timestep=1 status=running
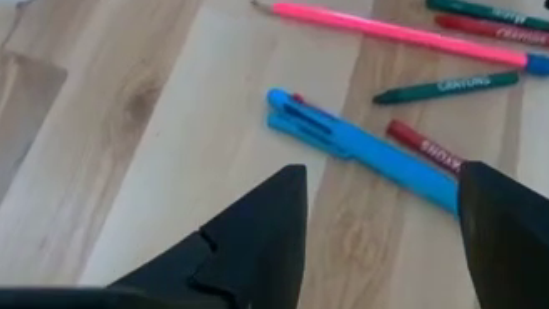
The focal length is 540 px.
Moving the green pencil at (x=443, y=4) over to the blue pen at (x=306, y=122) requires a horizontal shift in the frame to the left.
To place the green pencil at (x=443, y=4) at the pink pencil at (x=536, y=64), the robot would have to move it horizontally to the right in the image.
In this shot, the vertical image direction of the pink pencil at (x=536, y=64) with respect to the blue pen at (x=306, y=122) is up.
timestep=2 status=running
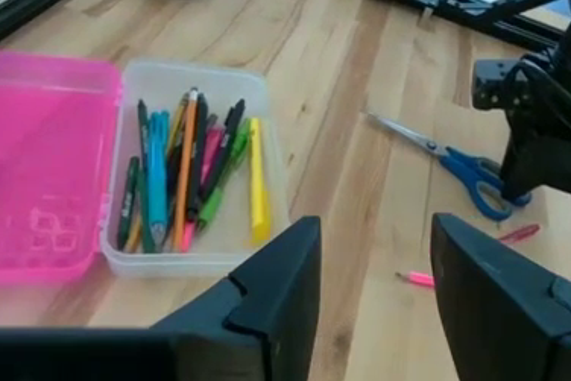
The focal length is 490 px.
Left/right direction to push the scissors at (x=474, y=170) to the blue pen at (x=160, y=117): left.
